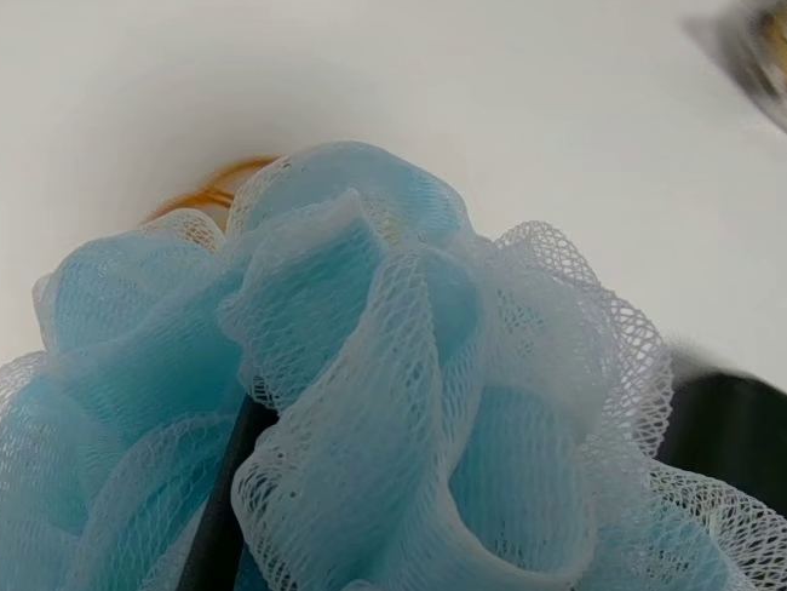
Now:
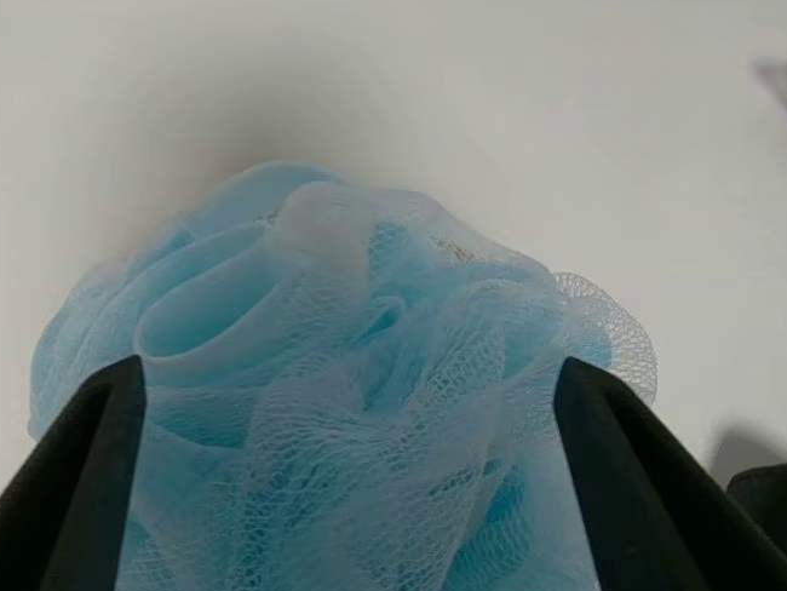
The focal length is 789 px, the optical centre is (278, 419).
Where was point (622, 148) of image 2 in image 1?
[564, 99]
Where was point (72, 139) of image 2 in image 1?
[59, 108]
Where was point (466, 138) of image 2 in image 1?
[421, 95]
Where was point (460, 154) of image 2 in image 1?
[416, 110]
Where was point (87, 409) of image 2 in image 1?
on the gripper
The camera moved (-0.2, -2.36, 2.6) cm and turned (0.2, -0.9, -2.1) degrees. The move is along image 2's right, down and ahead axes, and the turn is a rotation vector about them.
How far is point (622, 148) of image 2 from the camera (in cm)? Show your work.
In image 1: (564, 99)
Lens distortion: small
Corrected for the turn = (564, 99) rotated by (-0.2, 0.9, 2.1) degrees = (589, 111)
Shift in y = 111 - 148 = -37 px
Pixels from centre = 111 - 419 = -308 px
Depth = (focal length × move down - pixels from centre × move ahead) / shift = (789 × (-2.36) - (-308) × 2.6) / (-37) = (-1862.04 - (-800.8)) / (-37) = -1061.24 / (-37) = 28.7 cm
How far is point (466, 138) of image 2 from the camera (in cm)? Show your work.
In image 1: (421, 95)
Lens distortion: small
Corrected for the turn = (421, 95) rotated by (-0.2, 0.9, 2.1) degrees = (445, 103)
Shift in y = 103 - 138 = -35 px
Pixels from centre = 103 - 419 = -316 px
Depth = (focal length × move down - pixels from centre × move ahead) / shift = (789 × (-2.36) - (-316) × 2.6) / (-35) = (-1862.04 - (-821.6)) / (-35) = -1040.44 / (-35) = 29.7 cm
